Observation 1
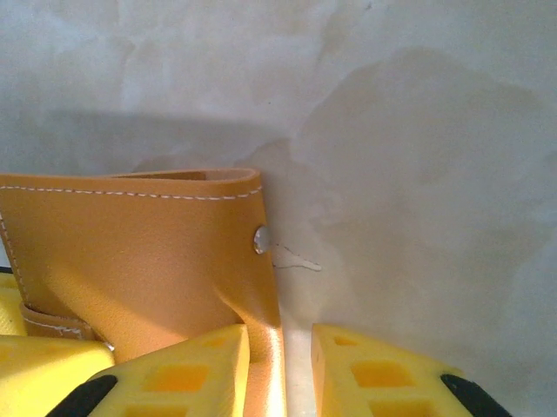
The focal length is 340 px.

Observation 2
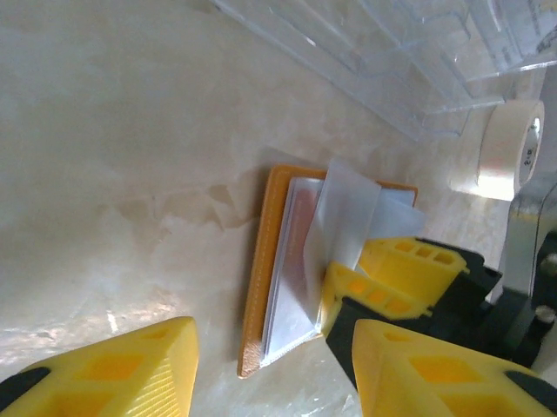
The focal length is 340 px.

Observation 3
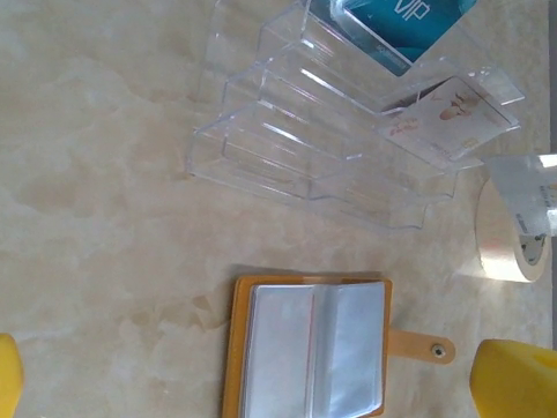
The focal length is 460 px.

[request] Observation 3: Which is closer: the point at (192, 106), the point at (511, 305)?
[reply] The point at (192, 106).
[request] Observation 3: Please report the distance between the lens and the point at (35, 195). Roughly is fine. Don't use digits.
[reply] One hundred eighty-eight millimetres.
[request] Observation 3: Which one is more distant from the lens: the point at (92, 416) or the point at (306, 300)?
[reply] The point at (306, 300).
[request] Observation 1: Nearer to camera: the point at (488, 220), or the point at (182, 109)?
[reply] The point at (488, 220).
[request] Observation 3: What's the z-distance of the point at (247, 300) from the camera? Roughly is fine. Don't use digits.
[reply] Two hundred sixty-four millimetres.
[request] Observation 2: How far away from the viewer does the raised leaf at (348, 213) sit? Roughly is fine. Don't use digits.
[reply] One hundred ninety-eight millimetres.
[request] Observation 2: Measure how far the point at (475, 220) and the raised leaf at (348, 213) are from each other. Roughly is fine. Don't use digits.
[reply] Three hundred eleven millimetres.
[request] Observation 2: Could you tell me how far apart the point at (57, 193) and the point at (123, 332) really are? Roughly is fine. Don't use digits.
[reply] Fifty-seven millimetres.
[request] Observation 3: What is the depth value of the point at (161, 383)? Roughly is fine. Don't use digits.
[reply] Two hundred thirty-two millimetres.
